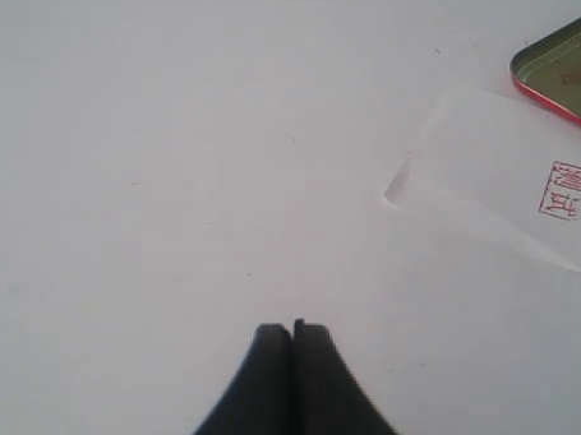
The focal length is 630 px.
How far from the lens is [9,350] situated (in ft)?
0.83

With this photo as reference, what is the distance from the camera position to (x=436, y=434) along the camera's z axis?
227 mm

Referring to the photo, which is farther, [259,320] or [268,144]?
[268,144]

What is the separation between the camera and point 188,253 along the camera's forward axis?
11.26 inches

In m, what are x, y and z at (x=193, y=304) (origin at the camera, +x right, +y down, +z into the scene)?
(-0.041, 0.037, 0.267)

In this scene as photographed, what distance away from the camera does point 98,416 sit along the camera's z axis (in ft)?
0.77

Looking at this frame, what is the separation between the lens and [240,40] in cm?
41.1

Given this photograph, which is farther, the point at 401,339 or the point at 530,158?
the point at 530,158

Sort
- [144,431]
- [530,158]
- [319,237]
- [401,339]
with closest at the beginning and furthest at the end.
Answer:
[144,431]
[401,339]
[319,237]
[530,158]

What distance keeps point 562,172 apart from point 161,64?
0.24 meters

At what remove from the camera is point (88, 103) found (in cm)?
36.6

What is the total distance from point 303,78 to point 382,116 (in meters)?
0.06

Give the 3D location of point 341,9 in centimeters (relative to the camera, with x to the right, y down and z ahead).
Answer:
(3.5, -14.5, 43.5)

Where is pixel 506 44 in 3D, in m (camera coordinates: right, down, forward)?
(0.135, -0.109, 0.397)

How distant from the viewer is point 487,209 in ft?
0.99

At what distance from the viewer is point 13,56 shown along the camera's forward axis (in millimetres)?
403

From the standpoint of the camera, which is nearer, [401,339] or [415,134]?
[401,339]

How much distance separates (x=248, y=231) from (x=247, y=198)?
0.02 meters

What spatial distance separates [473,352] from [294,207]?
0.348 ft

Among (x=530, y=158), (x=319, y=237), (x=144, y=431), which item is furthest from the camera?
(x=530, y=158)

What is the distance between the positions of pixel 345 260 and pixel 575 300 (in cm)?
9.6

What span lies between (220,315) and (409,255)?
8.8cm

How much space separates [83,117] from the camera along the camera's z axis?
0.36m
